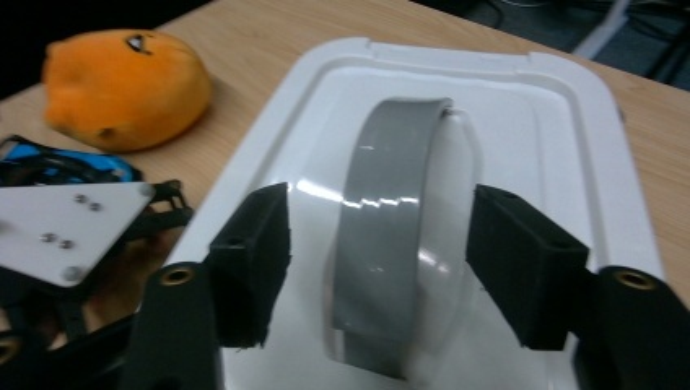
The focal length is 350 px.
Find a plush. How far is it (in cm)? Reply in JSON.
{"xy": [127, 80], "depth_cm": 30.0}
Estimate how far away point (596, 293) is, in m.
0.065
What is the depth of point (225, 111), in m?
0.390
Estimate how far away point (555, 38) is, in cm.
146.3
